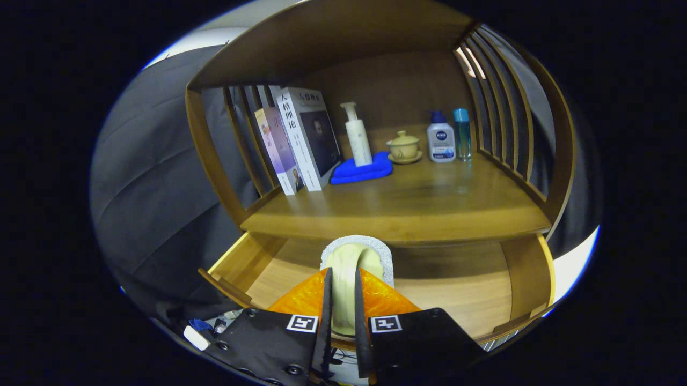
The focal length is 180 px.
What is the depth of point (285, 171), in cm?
37.6
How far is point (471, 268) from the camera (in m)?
0.217
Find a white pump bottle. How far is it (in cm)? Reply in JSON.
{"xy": [354, 125], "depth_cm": 37.5}
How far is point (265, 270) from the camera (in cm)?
33.1
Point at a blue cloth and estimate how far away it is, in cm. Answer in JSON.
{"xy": [346, 175], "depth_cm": 38.3}
